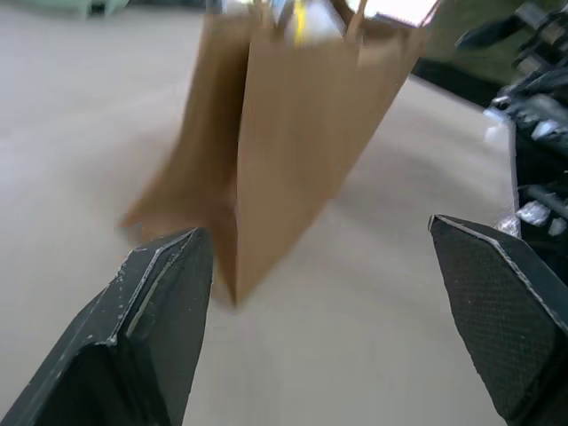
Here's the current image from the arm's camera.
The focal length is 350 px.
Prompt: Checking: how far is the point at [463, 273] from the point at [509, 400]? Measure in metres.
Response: I get 0.028m.

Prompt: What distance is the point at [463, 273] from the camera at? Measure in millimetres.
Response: About 84mm.

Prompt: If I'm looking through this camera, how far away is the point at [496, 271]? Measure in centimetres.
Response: That's 7.0cm.

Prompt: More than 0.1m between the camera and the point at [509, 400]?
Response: No.

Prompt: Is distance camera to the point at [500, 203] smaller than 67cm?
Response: Yes.

